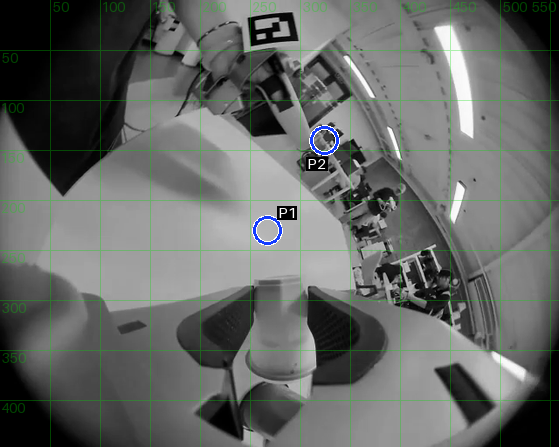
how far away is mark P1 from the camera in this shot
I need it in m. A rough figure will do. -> 0.2
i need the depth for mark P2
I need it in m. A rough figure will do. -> 3.3
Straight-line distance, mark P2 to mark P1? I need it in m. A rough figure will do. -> 4.1
